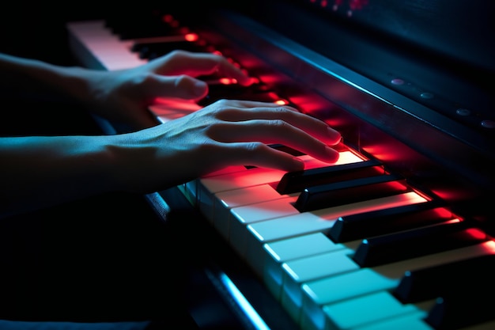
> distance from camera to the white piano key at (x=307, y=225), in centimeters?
56.8 cm.
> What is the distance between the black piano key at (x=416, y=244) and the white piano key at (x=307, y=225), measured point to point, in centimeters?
7.1 cm.
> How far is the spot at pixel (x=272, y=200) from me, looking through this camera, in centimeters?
59.5 cm.
